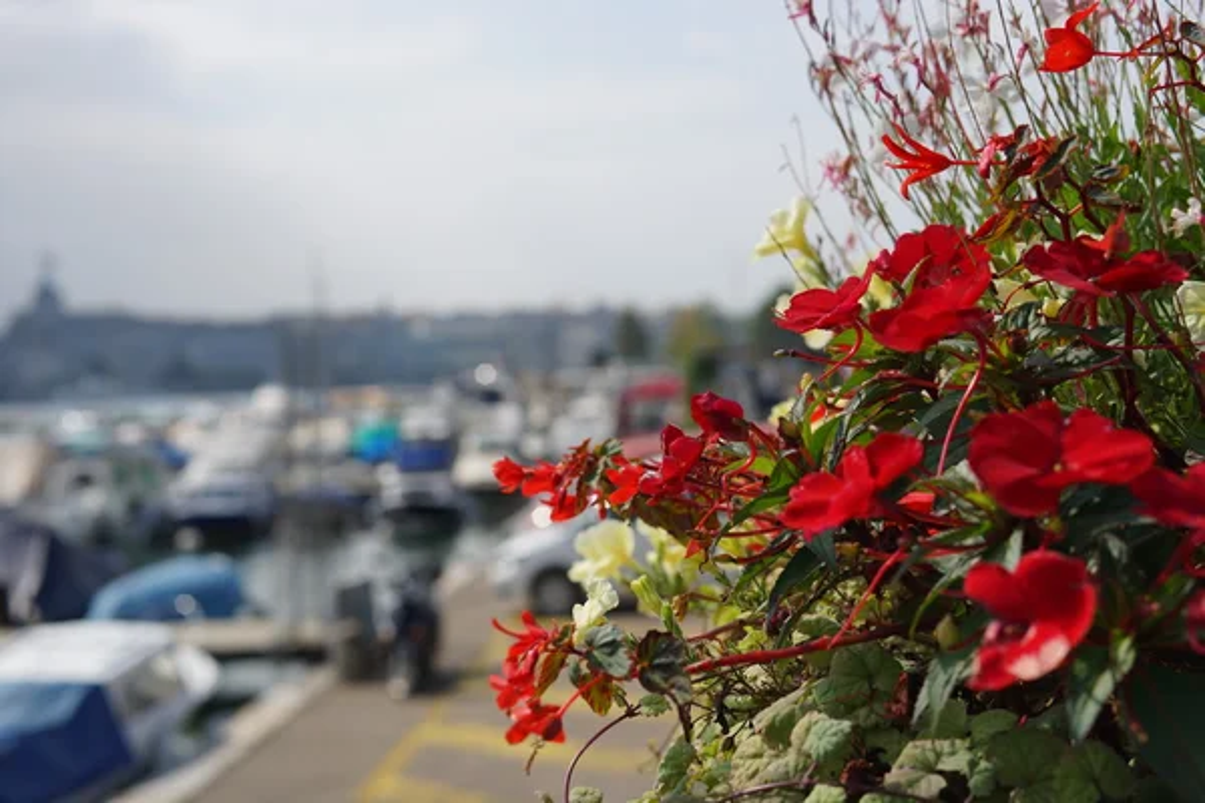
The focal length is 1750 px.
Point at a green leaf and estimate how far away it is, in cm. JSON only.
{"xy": [1095, 681], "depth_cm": 55.5}
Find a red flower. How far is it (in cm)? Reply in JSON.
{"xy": [1051, 456], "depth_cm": 55.8}
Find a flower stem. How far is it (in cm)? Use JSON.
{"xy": [794, 649], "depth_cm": 59.9}
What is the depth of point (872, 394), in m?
0.606
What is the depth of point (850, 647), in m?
0.599
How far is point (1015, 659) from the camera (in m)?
0.550
